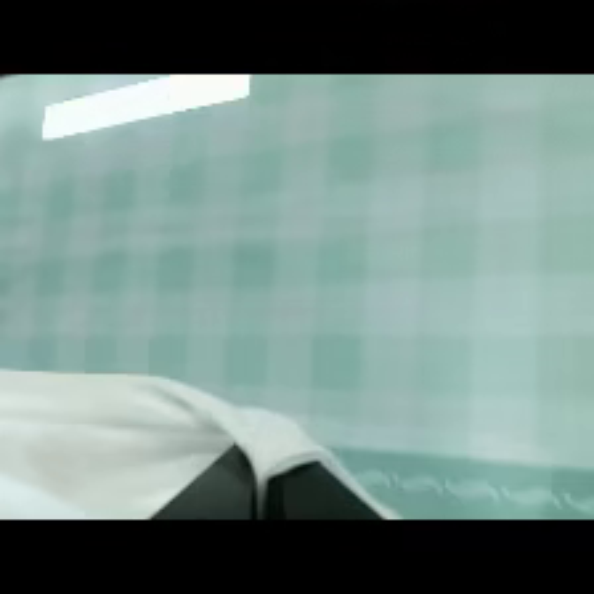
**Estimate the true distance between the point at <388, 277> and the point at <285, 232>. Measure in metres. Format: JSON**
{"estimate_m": 0.098}

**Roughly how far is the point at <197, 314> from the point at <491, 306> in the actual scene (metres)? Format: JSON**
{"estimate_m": 0.240}

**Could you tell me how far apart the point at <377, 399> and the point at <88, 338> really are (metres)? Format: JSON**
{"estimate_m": 0.290}

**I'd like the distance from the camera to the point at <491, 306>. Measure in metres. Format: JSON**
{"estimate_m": 0.417}

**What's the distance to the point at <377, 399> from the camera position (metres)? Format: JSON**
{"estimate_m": 0.441}

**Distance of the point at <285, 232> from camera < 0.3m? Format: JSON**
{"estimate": false}

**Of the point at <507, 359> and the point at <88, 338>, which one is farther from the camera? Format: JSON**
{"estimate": "point at <88, 338>"}

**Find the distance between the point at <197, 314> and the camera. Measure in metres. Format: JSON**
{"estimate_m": 0.528}

